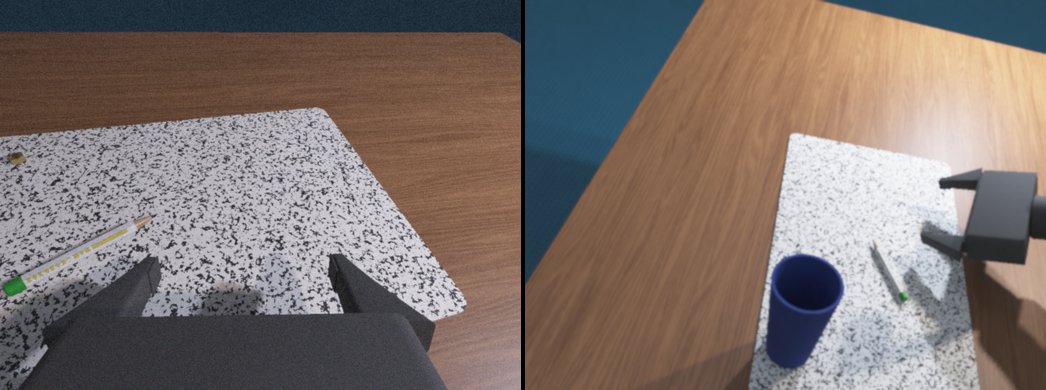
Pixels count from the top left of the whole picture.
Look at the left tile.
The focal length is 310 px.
how far away is the nut located at column 16, row 158 from the camera in this shot
Answer in a sentence.
Answer:
Measured from the camera, the nut located at column 16, row 158 is 25.5 cm away.
Could you estimate how far point column 419, row 161 is from the camera? Answer in a sentence.
Answer:
From where the picture was taken, point column 419, row 161 is about 29.7 cm away.
Tell me the distance from the viewpoint to point column 194, row 81. Tell me briefly.
Answer:
The camera depth at point column 194, row 81 is 36.9 cm.
